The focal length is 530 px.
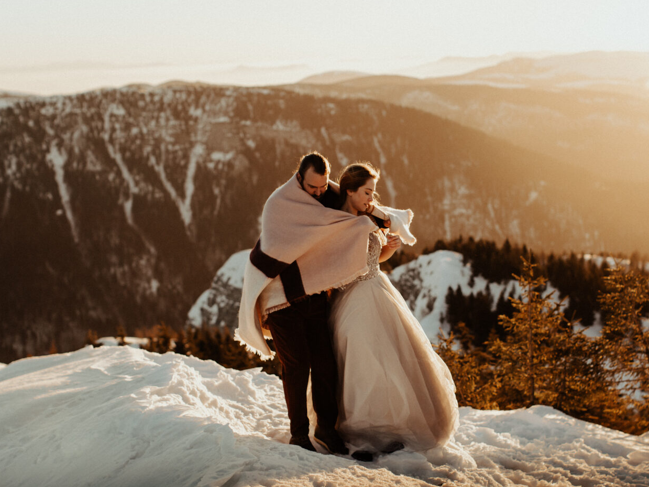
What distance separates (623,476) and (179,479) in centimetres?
352

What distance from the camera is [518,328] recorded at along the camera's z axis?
861cm

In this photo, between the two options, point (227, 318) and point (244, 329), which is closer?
point (244, 329)

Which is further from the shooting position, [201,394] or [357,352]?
[201,394]

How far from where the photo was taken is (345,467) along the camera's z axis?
381 cm

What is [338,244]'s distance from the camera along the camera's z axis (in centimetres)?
443

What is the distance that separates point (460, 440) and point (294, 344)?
2.04 meters

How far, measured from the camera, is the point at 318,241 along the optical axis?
14.3 feet

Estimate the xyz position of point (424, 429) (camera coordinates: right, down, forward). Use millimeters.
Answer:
(858, 1597, 4513)

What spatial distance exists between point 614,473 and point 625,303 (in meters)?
4.28

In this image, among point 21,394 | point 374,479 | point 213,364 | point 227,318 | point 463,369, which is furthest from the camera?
point 227,318

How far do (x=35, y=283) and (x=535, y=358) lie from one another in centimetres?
8392

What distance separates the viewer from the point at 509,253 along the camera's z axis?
26.0 meters

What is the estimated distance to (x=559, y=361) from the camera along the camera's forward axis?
882cm

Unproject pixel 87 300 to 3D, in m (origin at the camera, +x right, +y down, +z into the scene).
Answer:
(-34.56, 8.35, 78.48)

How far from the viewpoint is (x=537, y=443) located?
505 cm

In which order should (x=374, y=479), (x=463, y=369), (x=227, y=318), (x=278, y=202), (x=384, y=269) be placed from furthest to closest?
(x=227, y=318) > (x=384, y=269) > (x=463, y=369) > (x=278, y=202) > (x=374, y=479)

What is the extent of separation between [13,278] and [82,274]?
953 cm

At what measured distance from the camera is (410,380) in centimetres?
456

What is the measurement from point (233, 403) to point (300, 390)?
1.51 meters

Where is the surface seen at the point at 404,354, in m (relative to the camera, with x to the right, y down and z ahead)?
(0.70, 0.96, 4.56)

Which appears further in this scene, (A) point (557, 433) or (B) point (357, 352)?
(A) point (557, 433)

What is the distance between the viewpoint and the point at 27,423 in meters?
4.79
